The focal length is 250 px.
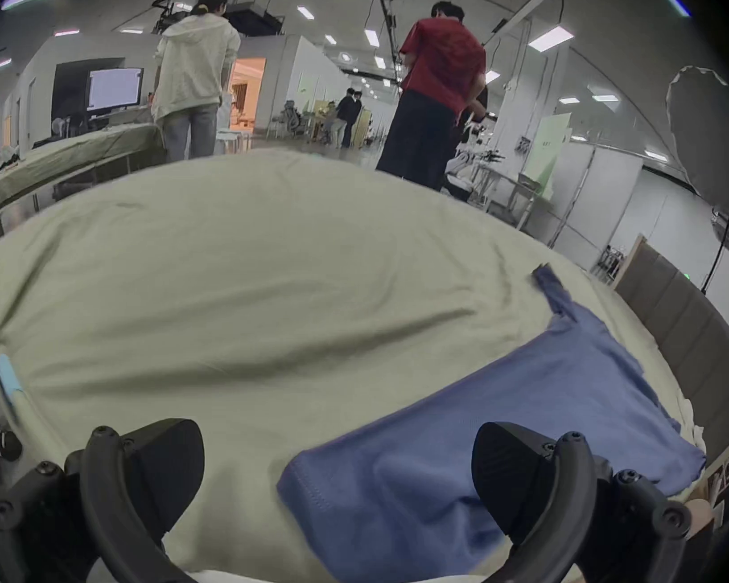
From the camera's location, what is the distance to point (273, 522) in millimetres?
75

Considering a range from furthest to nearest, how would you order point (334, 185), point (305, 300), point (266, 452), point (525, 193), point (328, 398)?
point (525, 193) > point (334, 185) > point (305, 300) > point (328, 398) > point (266, 452)

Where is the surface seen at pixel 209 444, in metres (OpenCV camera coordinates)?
(-0.076, 0.077, 0.095)

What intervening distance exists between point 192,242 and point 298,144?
616.8 centimetres

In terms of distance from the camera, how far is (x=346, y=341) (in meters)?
0.18

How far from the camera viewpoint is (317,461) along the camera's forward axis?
106 millimetres

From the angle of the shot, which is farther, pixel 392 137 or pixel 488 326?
pixel 392 137

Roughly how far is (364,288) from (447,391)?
122 mm

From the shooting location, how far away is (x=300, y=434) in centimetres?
11.7

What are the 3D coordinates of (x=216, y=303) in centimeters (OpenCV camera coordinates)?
(-11.4, 0.8, 17.2)

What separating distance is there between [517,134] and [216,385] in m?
6.74

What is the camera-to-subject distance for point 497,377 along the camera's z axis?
19.6 centimetres

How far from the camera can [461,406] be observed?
0.16 metres

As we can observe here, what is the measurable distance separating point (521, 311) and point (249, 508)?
36.7 cm

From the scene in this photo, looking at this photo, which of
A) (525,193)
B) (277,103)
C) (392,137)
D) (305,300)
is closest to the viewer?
(305,300)

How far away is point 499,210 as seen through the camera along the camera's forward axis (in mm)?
4590

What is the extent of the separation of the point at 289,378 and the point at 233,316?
0.07 metres

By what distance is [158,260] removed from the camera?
0.623 feet

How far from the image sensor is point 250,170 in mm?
546

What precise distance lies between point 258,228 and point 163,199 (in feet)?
0.69

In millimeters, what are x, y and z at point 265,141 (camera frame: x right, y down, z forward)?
(-2165, -3449, 4813)

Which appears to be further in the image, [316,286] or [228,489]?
[316,286]

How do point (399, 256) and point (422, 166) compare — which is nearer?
point (399, 256)
